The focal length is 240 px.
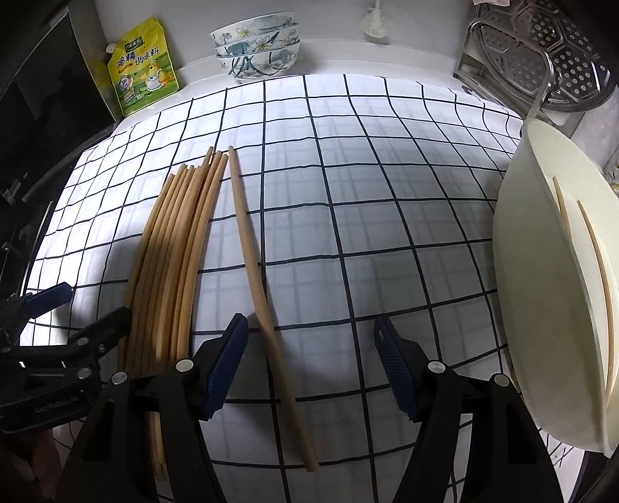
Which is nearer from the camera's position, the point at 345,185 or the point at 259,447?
the point at 259,447

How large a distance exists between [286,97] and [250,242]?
18.5cm

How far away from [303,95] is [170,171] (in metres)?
0.16

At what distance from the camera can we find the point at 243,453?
0.09 meters

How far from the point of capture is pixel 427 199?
0.524ft

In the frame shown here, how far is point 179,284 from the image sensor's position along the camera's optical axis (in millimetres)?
133

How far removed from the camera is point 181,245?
0.14 metres

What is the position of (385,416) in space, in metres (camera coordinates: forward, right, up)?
(0.102, 0.039, -0.080)

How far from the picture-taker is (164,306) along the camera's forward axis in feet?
0.41

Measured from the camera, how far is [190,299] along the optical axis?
129 mm

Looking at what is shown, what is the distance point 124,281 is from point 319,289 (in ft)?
0.47

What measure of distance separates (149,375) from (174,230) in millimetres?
101

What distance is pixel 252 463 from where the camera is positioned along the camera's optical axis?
91mm

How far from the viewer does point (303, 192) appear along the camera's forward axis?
6.41 inches

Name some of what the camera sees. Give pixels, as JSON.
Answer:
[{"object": "white container", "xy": [542, 310]}]

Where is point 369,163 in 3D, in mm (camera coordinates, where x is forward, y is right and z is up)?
(176, 48, 81)

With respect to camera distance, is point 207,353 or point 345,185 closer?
point 207,353

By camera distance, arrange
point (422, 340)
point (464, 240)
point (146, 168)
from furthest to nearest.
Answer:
point (146, 168) > point (464, 240) > point (422, 340)
